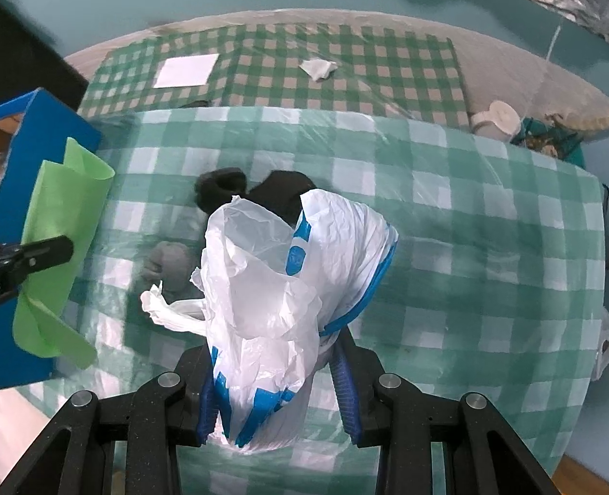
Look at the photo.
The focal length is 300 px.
1. What's the depth to the crumpled white plastic bag at pixel (287, 284)? Tell me briefly.
Maybe 0.083 meters.
2. How much distance separates the camera from pixel (229, 377)? Tell me briefly.
About 0.080 meters.
3. So how far away from us is pixel (514, 319) in this picture? Tell me briefly.
Around 0.207 meters.
4. For this image, determine the depth of pixel (276, 208). Tell me briefly.
Approximately 0.205 meters.
5. Range to pixel (529, 280)? Tell me briefly.
Roughly 0.211 meters from the viewpoint.
6. Would pixel (442, 143) be more than 0.1 meters from the camera in this shot? True or false?
true
7. Could you check if pixel (191, 335) is closer to the camera than 0.093 meters? True or false?
false
